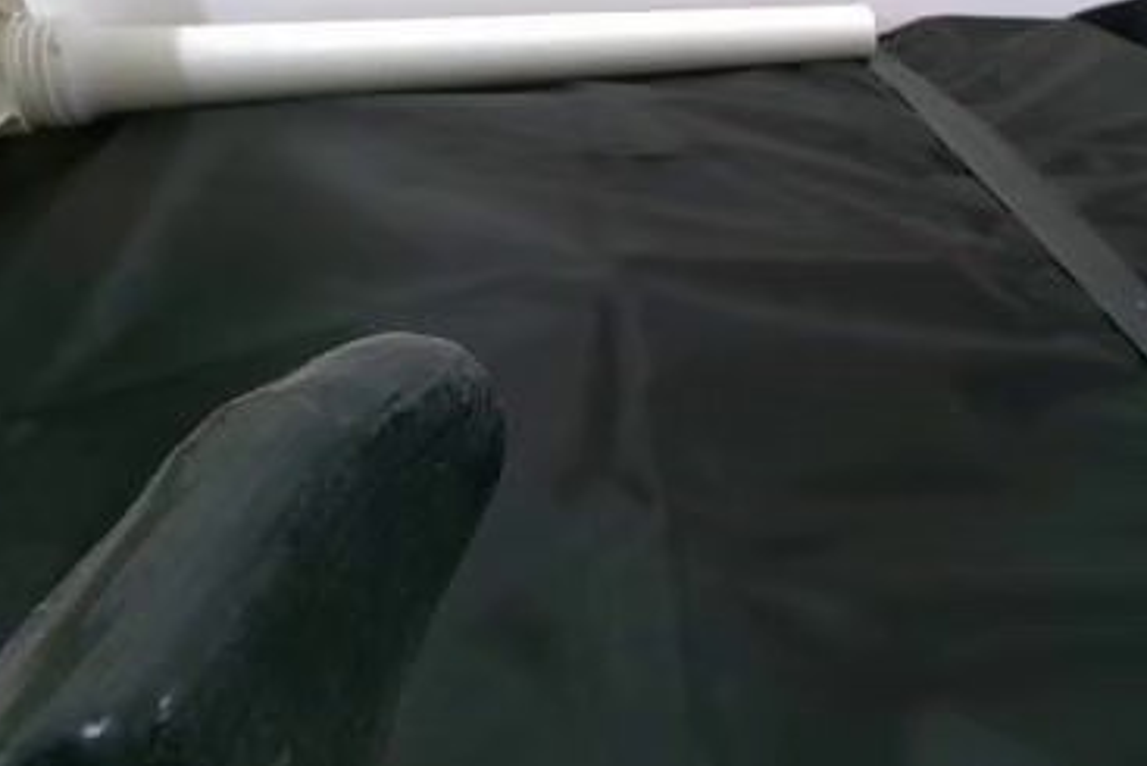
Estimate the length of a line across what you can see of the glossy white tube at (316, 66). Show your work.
Physical span ≈ 37.8 cm
Opposite edges: (11, 72), (848, 56)
Apparent span = √((848 - 11)² + (72 - 56)²) = 837 px
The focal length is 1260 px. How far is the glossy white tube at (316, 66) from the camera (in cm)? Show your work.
Depth = focal length · physical span / apparent span = 1260 · 37.8 / 837 = 56.9 cm
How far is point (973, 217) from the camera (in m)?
0.42
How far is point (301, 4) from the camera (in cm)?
61.1
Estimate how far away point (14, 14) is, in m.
0.54
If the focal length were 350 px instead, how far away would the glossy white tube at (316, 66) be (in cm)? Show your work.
Depth = focal length · physical span / apparent span = 350 · 37.8 / 837 = 15.8 cm
